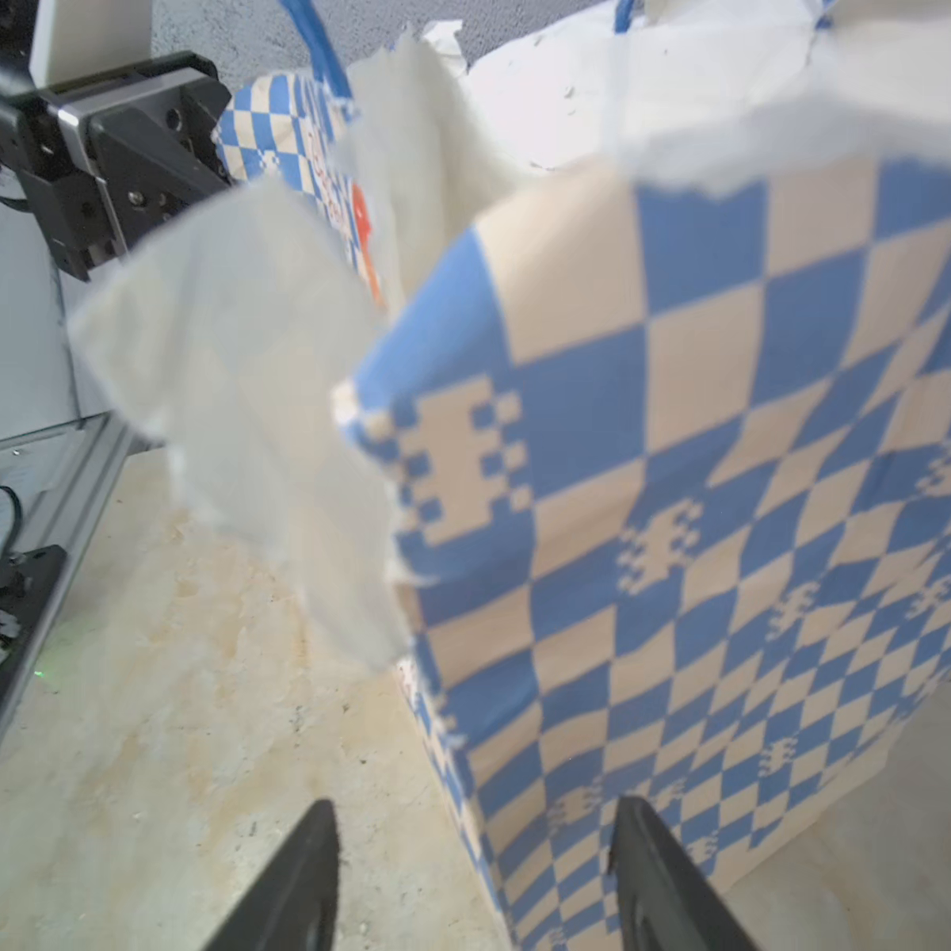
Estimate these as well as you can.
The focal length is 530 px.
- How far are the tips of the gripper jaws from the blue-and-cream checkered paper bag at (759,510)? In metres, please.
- The blue-and-cream checkered paper bag at (759,510) is 0.07 metres away.
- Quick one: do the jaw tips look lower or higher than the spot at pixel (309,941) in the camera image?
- The jaw tips are higher in the camera image.
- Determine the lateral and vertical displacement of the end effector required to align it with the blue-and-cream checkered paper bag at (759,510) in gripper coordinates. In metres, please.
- To center the blue-and-cream checkered paper bag at (759,510) on the tool axis, the gripper moves 0.04 metres to the right and 0.05 metres up.
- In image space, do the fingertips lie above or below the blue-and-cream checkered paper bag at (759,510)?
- In the photo, the fingertips are below the blue-and-cream checkered paper bag at (759,510).
